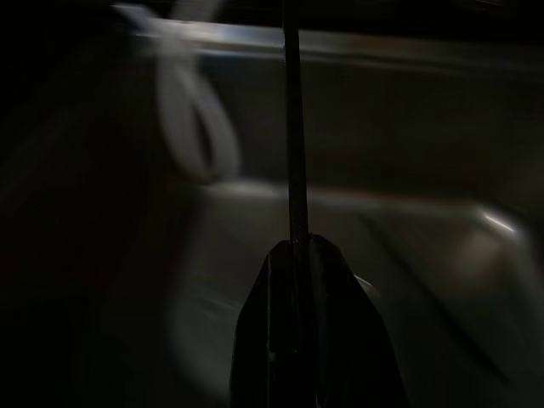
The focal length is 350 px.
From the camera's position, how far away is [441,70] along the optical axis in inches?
11.51

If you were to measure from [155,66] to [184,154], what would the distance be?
0.099 meters

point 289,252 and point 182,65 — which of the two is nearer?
point 289,252

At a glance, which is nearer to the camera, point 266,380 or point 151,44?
point 266,380

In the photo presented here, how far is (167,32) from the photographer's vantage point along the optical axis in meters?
0.306

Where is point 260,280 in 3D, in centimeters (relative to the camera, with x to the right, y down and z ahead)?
(-0.3, 2.0, 8.5)

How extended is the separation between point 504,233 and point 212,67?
0.372m

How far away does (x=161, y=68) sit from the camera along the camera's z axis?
318 mm

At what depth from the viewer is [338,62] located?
0.962 feet

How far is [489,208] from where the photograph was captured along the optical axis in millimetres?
395

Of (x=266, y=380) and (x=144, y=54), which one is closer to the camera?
(x=266, y=380)

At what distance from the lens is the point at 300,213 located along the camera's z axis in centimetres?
11.0

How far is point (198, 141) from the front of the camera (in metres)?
0.370

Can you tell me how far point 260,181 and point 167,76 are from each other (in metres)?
0.151

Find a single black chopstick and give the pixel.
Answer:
(294, 127)

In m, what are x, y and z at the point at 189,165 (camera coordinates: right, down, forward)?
(-0.093, -0.039, 0.395)

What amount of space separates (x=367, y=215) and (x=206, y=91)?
8.87 inches

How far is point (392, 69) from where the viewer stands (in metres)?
0.295
